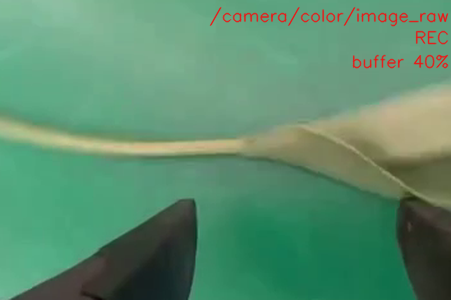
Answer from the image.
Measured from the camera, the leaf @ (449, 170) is 5 in away.
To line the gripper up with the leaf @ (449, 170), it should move 2 in right and 0 in up.
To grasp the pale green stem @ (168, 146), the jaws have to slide left.
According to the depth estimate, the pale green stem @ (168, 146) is 5 in from the camera.
